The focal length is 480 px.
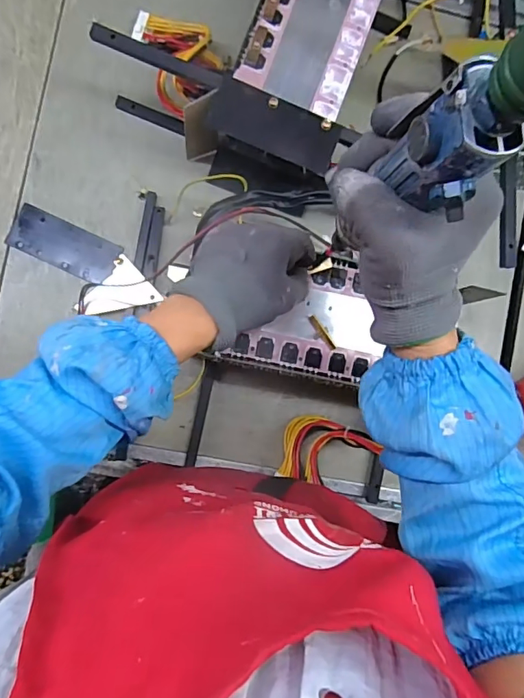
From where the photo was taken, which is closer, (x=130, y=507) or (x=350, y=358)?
(x=130, y=507)

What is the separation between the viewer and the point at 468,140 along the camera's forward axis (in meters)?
0.184

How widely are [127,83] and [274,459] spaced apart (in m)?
0.468

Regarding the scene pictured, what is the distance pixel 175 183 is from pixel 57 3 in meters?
0.247

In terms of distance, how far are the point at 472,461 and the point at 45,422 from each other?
254 millimetres

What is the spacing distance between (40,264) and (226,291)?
29.7 centimetres

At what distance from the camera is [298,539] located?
0.831 ft

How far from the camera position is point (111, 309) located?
541 mm

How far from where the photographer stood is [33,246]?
0.548 m

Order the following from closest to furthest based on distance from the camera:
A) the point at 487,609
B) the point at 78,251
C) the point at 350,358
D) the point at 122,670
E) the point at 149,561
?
the point at 122,670 < the point at 149,561 < the point at 487,609 < the point at 350,358 < the point at 78,251

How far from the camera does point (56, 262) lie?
21.68 inches

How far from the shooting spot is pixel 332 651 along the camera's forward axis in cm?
19.3

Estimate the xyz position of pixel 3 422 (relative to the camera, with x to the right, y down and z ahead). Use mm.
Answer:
(-147, 42, 277)

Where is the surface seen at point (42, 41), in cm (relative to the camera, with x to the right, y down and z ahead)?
(-25.3, -35.3, 55.7)

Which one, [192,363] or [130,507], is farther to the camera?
[192,363]

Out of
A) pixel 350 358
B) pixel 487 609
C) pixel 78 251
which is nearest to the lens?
pixel 487 609

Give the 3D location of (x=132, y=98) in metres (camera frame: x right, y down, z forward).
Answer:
(-0.148, -0.287, 0.556)

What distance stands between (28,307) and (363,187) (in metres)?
0.439

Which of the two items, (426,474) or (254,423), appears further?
(254,423)

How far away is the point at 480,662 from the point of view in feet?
0.882

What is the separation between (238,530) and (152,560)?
48 millimetres

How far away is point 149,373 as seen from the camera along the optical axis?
1.057 ft

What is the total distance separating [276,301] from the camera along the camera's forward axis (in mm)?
381
